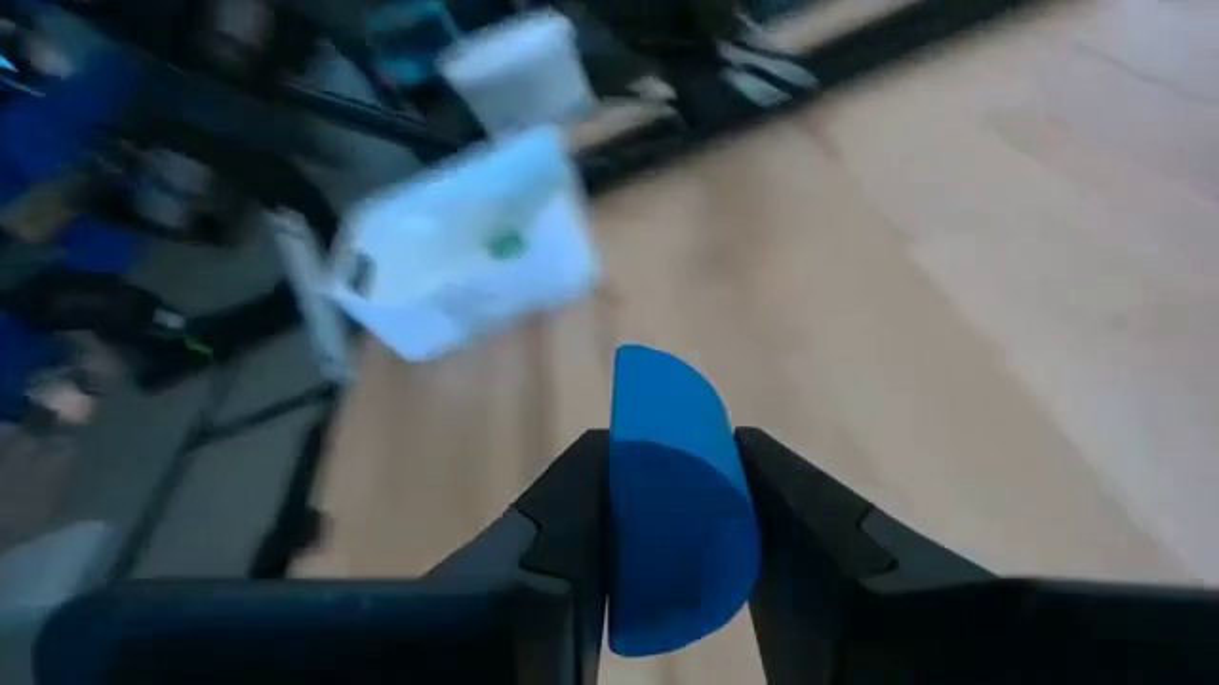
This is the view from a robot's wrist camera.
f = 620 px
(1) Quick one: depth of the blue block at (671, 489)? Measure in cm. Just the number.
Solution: 7.7
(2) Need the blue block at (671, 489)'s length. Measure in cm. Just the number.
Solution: 4.3
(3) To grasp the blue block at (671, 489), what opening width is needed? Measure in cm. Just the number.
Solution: 1.8
